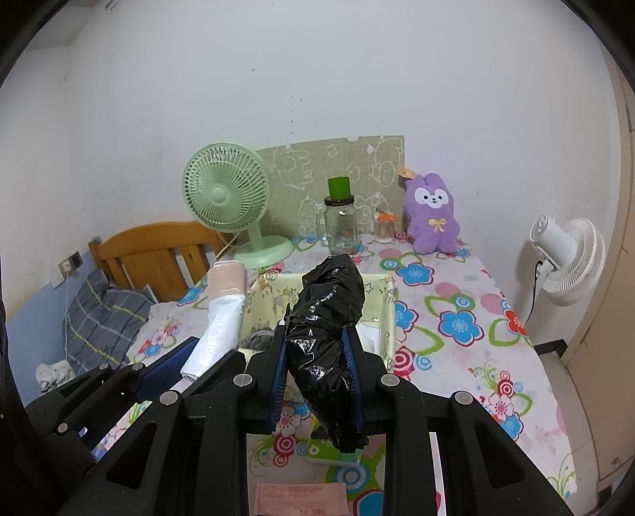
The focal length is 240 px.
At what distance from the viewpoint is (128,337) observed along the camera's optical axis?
70.2cm

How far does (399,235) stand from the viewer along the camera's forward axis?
65.8 cm

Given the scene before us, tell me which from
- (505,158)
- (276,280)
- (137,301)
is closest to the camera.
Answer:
(276,280)

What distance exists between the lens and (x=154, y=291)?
95.2 centimetres

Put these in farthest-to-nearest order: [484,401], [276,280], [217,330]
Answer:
[276,280] > [484,401] > [217,330]

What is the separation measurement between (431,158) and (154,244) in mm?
1019

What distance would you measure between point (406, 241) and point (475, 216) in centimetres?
25.6

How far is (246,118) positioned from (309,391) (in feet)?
2.356

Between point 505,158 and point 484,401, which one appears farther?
point 505,158

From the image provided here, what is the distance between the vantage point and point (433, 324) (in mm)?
354

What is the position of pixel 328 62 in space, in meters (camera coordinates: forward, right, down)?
(0.470, 0.032, -0.553)

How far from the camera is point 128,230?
32.08 inches

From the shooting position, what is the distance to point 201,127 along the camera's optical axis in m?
0.602

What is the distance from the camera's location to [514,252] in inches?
24.97

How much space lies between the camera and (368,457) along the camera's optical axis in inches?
7.86

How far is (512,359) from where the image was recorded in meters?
0.252

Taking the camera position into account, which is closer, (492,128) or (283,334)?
(283,334)

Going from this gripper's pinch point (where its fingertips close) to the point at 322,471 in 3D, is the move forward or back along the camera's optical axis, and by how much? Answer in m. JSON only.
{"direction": "forward", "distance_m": 0.063}

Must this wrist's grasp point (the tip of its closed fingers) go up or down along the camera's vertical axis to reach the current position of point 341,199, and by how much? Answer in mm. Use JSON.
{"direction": "up", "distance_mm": 202}

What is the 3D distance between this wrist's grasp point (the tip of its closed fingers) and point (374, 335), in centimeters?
23.8

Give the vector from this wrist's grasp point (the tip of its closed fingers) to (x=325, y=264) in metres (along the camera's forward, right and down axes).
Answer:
(0.005, 0.004, -0.041)

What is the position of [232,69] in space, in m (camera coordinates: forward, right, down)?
(0.497, -0.241, -0.588)

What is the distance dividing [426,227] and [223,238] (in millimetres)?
599

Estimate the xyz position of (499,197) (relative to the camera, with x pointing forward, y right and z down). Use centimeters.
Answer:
(56.6, 55.9, -22.6)

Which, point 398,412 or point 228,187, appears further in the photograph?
point 228,187

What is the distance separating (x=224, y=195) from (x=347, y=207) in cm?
27.7

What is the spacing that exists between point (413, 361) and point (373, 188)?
0.489m
